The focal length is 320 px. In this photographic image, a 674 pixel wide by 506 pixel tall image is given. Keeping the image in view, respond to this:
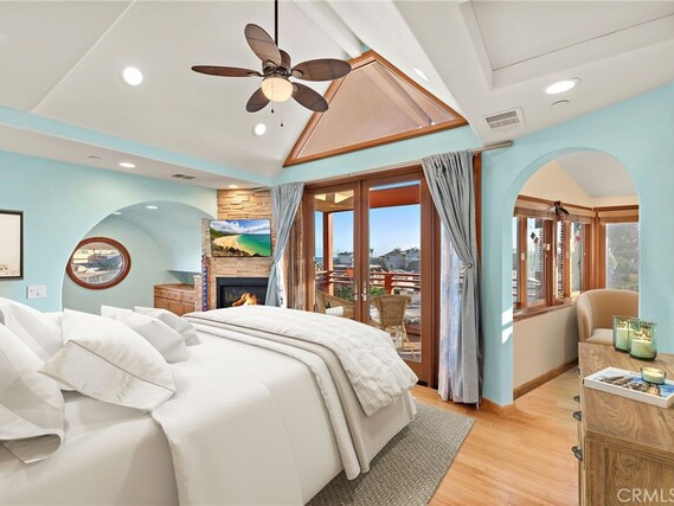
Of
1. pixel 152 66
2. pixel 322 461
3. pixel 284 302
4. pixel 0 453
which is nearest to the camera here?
pixel 0 453

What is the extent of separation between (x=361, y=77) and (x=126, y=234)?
17.0 ft

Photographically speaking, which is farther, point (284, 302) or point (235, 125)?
point (284, 302)

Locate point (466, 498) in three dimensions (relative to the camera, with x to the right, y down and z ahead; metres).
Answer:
(0.74, 1.40, 1.85)

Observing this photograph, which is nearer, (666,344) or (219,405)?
(219,405)

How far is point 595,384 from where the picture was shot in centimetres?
118

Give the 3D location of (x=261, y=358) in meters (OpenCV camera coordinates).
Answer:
(-0.42, 0.59, 1.82)

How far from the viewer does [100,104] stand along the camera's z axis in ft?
9.45

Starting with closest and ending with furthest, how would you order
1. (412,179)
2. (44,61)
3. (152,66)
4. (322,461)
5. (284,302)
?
(322,461) → (44,61) → (152,66) → (412,179) → (284,302)

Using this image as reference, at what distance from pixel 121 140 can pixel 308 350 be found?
9.54ft

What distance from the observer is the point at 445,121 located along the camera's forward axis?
3216 millimetres

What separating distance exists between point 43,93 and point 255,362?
277 cm

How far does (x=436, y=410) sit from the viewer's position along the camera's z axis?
284cm

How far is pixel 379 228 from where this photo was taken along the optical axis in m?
3.81

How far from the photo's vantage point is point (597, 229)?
449cm

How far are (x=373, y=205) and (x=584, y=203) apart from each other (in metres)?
2.90

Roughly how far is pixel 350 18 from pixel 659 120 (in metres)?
2.04

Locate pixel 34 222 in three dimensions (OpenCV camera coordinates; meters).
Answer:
(-2.99, -0.31, 3.25)

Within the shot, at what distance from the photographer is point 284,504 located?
1349 millimetres

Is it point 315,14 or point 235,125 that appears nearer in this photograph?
point 315,14

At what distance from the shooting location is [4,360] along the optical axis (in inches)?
38.9

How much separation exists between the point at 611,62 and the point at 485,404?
2.69 meters

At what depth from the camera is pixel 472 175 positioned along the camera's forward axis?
296cm
